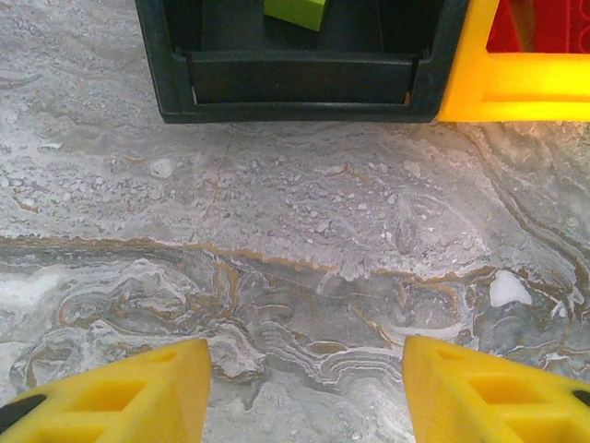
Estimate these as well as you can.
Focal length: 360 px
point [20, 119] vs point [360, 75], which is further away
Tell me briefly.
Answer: Point [20, 119] is further away.
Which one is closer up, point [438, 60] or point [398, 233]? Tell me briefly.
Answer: The closer one is point [438, 60].
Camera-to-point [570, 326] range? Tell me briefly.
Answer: Close to 17.6 cm.
